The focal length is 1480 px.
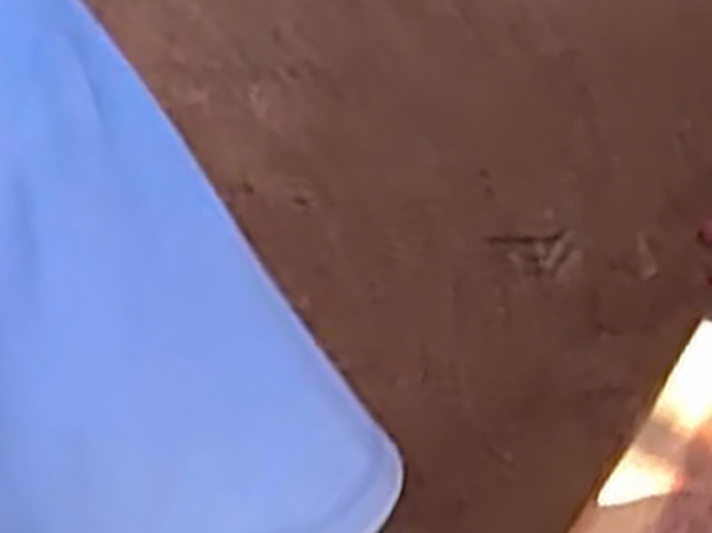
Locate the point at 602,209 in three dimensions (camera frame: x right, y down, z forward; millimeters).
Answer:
(269, -62, 1600)

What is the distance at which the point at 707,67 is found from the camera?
5.597ft

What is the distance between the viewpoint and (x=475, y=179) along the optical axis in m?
1.633

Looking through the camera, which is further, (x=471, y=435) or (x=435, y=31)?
(x=435, y=31)

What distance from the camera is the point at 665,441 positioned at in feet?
2.251

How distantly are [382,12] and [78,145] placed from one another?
152.4 centimetres

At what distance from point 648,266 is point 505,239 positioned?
0.155 metres

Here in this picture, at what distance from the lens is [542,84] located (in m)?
1.715

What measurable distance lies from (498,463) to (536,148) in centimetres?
36.8

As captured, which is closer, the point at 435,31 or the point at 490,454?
the point at 490,454

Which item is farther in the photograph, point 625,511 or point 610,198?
point 610,198

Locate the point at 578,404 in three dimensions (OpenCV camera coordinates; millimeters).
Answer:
(228, 142, 1507)

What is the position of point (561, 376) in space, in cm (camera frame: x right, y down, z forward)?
(21.2, 11.4, 151.8)

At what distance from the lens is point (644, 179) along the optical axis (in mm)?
1615

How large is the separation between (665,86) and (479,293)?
359 mm

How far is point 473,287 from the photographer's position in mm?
1563

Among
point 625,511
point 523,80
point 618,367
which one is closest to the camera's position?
point 625,511

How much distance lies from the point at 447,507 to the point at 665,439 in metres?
0.847

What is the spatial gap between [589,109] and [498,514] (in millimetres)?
485

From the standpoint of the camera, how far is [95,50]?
0.920 ft

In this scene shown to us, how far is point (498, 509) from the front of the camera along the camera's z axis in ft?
4.947

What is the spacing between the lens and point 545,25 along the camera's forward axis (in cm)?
176.4

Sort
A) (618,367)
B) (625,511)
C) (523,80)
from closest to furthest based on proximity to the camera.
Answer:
(625,511), (618,367), (523,80)
